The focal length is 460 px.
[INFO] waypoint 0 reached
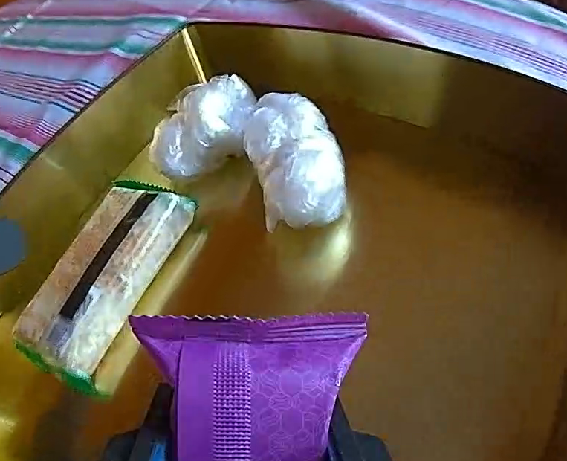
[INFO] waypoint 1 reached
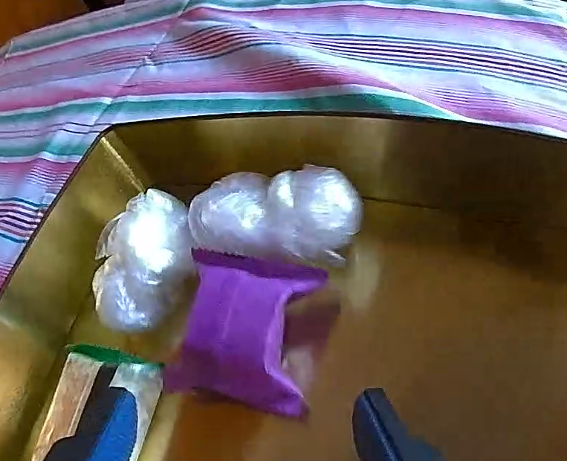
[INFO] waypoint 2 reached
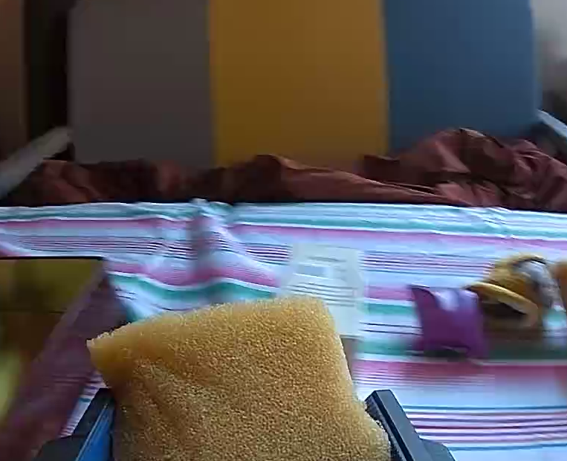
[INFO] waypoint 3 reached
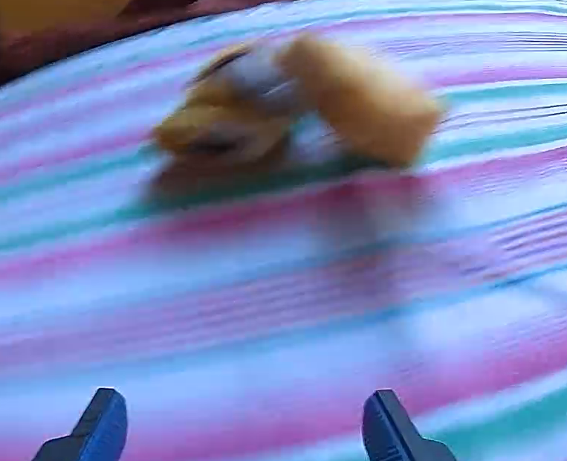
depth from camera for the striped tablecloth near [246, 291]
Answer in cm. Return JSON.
{"answer_cm": 17.1}
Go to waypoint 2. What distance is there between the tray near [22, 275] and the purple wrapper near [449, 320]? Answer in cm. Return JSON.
{"answer_cm": 31.8}
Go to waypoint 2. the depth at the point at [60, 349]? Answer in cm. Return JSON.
{"answer_cm": 22.5}
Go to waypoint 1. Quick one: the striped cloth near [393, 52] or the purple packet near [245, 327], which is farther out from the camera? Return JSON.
{"answer": "striped cloth"}
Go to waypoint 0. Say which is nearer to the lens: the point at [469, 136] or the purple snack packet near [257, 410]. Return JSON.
{"answer": "purple snack packet near [257, 410]"}
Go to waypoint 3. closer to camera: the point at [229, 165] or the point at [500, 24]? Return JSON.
{"answer": "point at [229, 165]"}
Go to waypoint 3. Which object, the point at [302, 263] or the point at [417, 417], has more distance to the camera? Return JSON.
{"answer": "point at [302, 263]"}
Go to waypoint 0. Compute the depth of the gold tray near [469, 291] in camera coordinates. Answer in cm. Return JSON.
{"answer_cm": 18.5}
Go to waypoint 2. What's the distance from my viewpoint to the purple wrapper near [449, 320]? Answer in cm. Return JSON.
{"answer_cm": 28.1}
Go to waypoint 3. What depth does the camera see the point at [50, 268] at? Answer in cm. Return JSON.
{"answer_cm": 18.8}
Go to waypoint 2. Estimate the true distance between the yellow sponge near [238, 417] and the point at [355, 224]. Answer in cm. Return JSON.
{"answer_cm": 37.5}
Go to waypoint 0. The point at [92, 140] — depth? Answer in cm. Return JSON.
{"answer_cm": 24.3}
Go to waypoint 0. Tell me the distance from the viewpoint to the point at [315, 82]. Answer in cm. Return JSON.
{"answer_cm": 26.0}
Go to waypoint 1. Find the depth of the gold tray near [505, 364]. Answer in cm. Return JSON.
{"answer_cm": 15.5}
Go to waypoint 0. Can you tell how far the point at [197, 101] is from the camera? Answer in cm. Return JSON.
{"answer_cm": 23.8}
